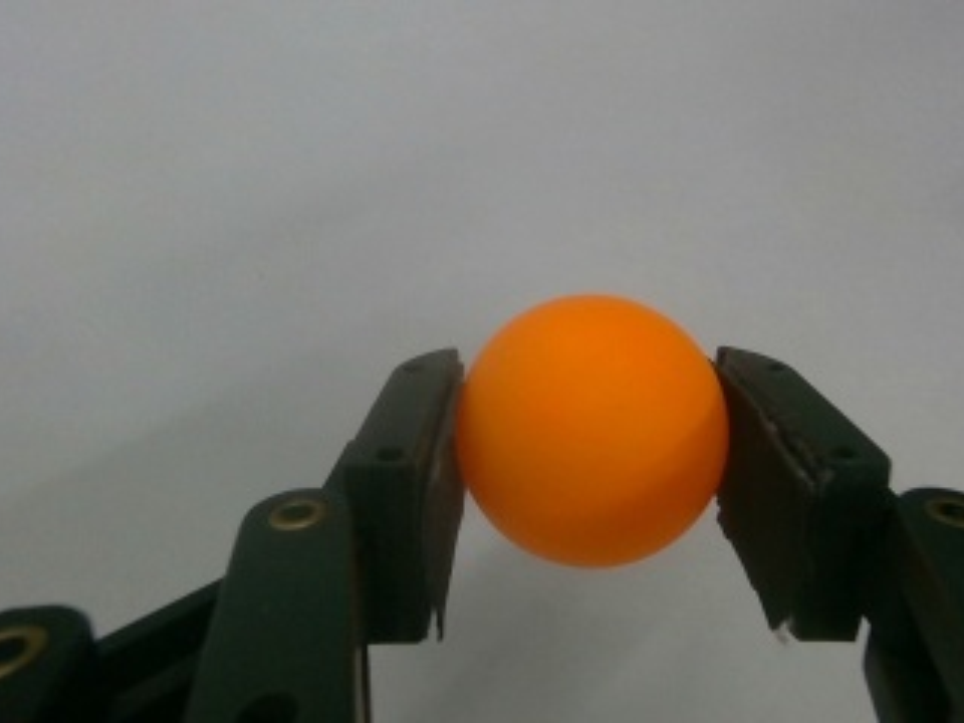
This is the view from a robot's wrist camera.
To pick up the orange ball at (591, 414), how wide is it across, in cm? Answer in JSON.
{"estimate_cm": 3.5}
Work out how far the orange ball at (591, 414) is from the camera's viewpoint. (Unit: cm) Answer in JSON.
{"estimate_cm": 7.2}
